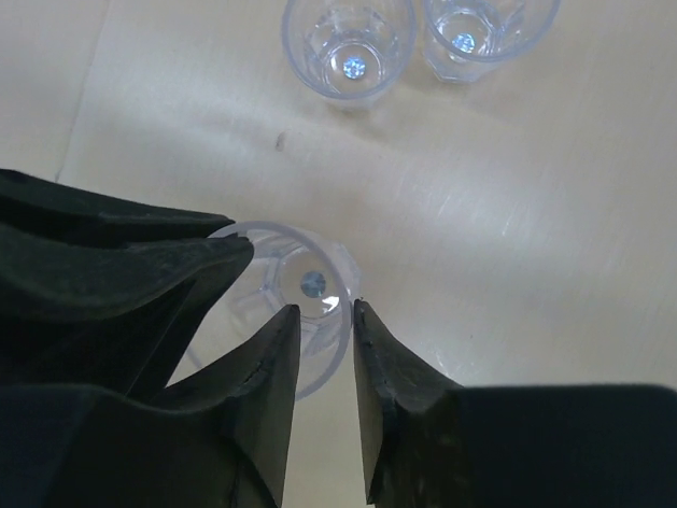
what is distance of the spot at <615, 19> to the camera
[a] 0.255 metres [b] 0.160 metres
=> a
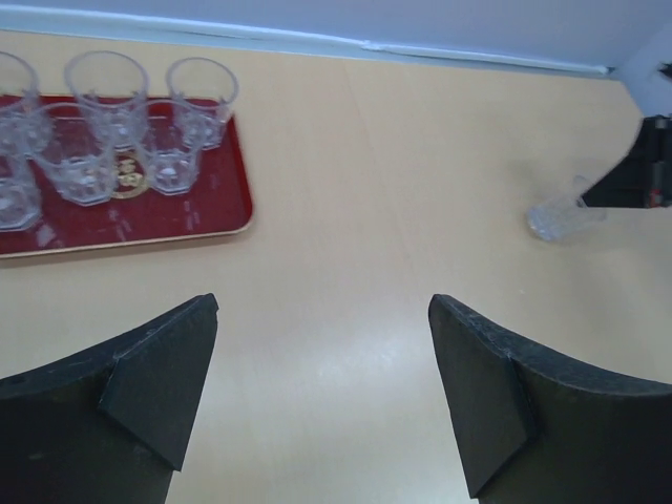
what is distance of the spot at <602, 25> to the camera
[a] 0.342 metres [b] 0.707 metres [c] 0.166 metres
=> b
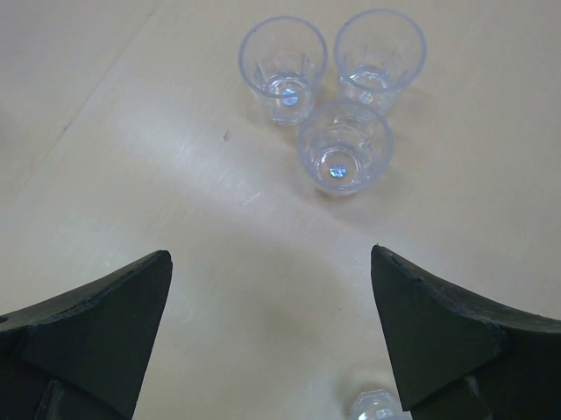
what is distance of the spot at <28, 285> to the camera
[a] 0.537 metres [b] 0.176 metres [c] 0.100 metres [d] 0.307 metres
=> d
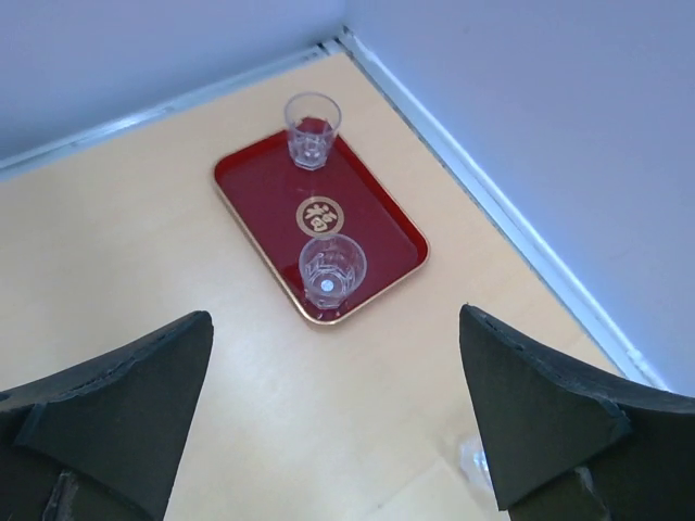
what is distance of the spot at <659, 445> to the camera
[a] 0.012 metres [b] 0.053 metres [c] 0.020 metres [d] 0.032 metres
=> b
